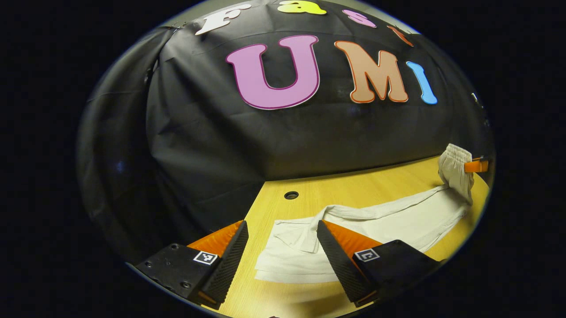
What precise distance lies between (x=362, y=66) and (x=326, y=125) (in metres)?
0.304

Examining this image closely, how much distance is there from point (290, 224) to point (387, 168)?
1.649ft

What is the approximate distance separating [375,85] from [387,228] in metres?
0.515

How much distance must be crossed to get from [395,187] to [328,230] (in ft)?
1.419

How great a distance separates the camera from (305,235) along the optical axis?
27.7cm

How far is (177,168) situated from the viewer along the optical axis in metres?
0.472

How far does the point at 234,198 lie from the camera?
57.9 centimetres

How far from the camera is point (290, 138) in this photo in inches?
19.27

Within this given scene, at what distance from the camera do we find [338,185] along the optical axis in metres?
0.484

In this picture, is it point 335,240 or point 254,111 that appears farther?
point 254,111

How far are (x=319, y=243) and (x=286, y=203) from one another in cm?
21.6

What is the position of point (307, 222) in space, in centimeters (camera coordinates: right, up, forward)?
(6.5, -17.7, 32.7)

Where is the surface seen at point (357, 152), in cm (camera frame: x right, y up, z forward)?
(29.1, 4.1, 49.4)

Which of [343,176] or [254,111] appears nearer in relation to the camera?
[254,111]

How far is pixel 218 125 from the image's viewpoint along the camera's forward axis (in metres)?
0.457

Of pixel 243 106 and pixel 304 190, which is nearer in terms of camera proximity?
pixel 243 106

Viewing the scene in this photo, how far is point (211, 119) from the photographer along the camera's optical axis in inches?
17.44

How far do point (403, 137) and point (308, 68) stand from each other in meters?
0.490

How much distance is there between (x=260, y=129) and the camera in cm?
47.5

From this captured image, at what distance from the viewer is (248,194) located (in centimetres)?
59.0

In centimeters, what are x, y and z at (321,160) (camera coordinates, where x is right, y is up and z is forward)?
(14.9, 0.4, 52.9)
